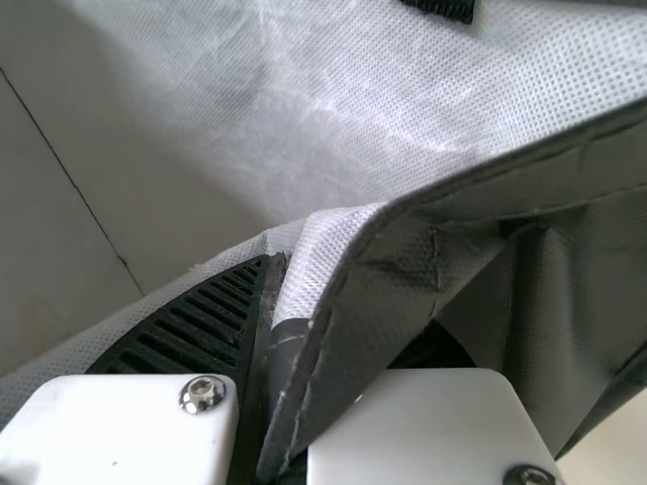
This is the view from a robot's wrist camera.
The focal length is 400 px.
### Not the pixel distance, the real one: how far is the spot at x=632, y=411 from the spot at x=588, y=463?
Approx. 5.5 cm.

### distance camera the spot at x=588, y=463
Approx. 28.6 cm.

### Please report the distance between the lens and the spot at x=632, y=411.
Approx. 30.0 cm.

